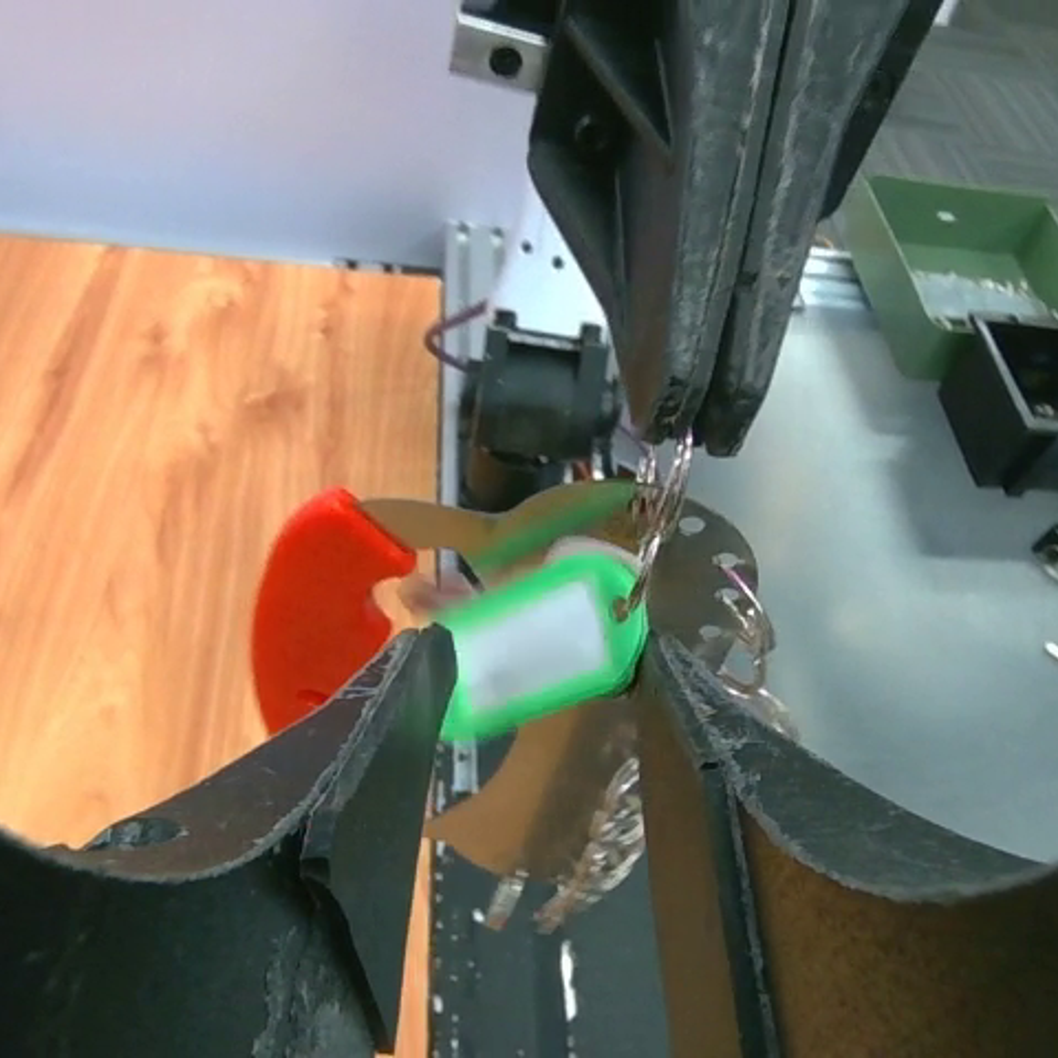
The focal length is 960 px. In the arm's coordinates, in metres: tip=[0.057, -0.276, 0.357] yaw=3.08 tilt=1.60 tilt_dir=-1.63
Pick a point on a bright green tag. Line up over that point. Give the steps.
Bright green tag: at (547, 651)
Spot straight below the gripper: (509, 753)
Error right in the image ≈ 0.003 m
Error up in the image ≈ 0.000 m
Image right, in the arm's axes = (cos(yaw), sin(yaw)) = (cos(3.08), sin(3.08)) = (-0.998, 0.062)
Image up, in the arm's axes = (-sin(yaw), cos(yaw)) = (-0.062, -0.998)
Move = error right × image right + error up × image up = 0.003 × (-0.998, 0.062) + 0.000 × (-0.062, -0.998) = (-0.003, 0.000) m
Target = tip + move = (0.057, -0.276) + (-0.003, 0.000) = (0.054, -0.276) m
Distance to move = √((-0.003)² + 0.000²) = 0.003 m
Lined up already (within 0.02 m)? 0.003 < 0.02, so yes
